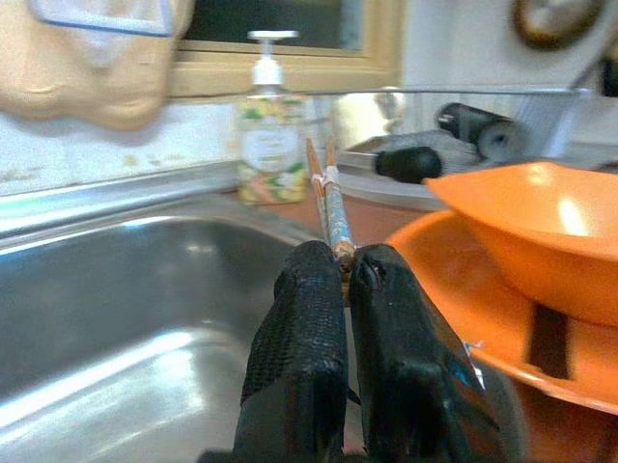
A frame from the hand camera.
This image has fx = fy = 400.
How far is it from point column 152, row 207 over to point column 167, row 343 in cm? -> 14.5 centimetres
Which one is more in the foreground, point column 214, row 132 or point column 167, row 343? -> point column 167, row 343
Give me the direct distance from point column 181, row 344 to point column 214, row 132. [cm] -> 26.9 centimetres
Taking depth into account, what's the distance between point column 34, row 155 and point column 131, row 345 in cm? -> 21.5 centimetres
